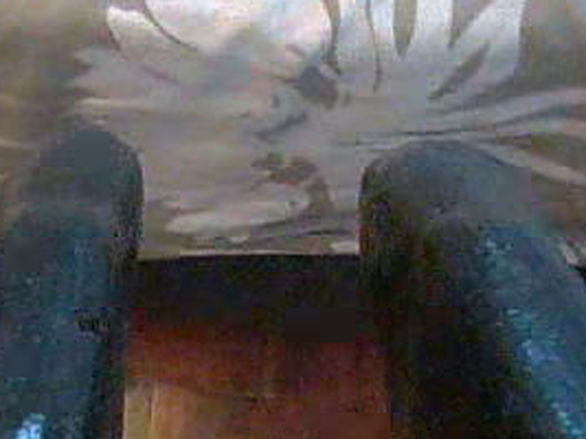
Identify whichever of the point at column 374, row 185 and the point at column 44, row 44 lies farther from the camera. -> the point at column 44, row 44
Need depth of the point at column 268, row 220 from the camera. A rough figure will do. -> 0.33m
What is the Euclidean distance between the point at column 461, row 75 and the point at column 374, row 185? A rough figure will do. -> 0.16m
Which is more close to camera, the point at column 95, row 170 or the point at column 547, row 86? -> the point at column 95, row 170
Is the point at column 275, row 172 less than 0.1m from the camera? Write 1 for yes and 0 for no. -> 0
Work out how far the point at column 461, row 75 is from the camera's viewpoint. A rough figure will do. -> 0.25m
